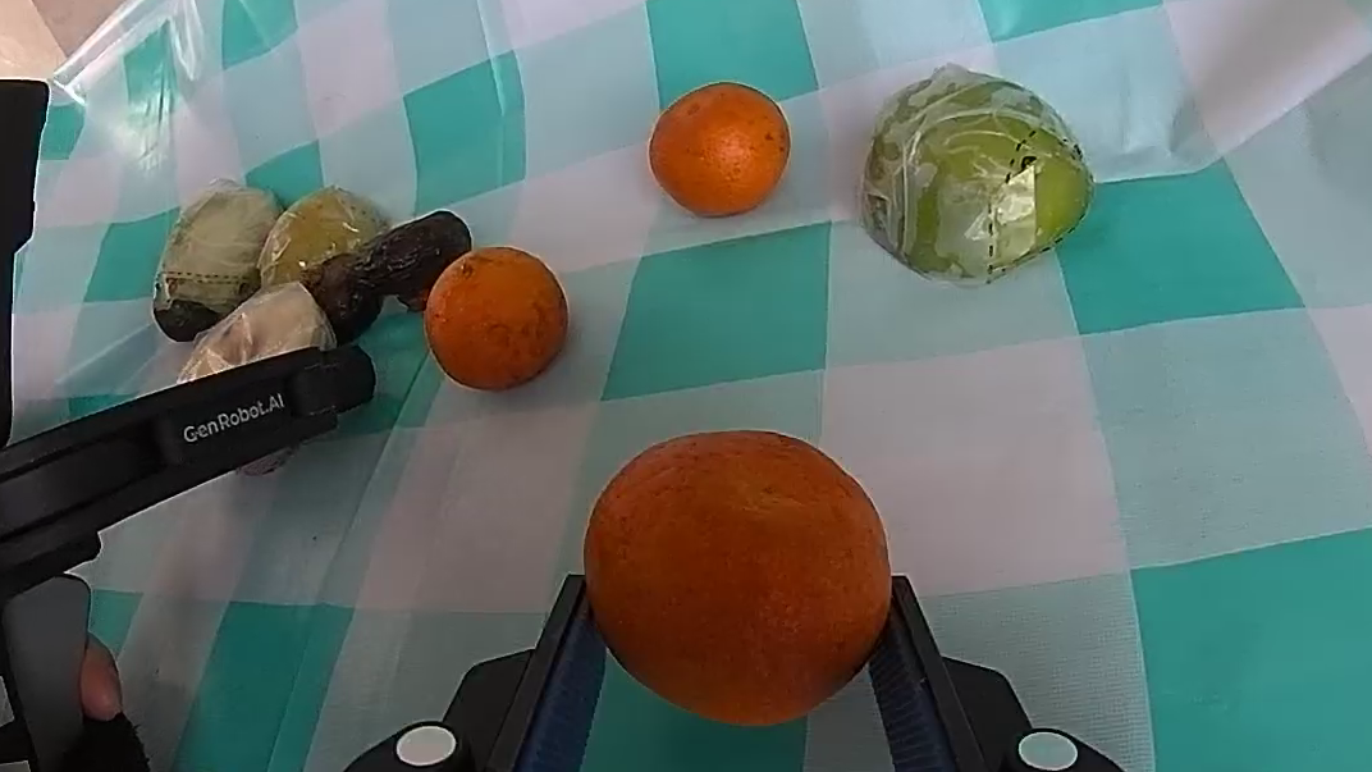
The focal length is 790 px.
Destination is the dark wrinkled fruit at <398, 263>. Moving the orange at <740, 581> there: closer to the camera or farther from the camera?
Farther
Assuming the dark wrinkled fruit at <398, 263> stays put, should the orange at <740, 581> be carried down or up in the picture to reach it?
Up
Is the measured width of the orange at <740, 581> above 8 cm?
No
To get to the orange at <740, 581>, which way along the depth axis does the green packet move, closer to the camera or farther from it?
Closer
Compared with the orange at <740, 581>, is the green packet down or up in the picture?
Up
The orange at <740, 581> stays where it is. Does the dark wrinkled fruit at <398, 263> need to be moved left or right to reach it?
Right
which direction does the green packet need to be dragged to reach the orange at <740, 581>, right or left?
Left
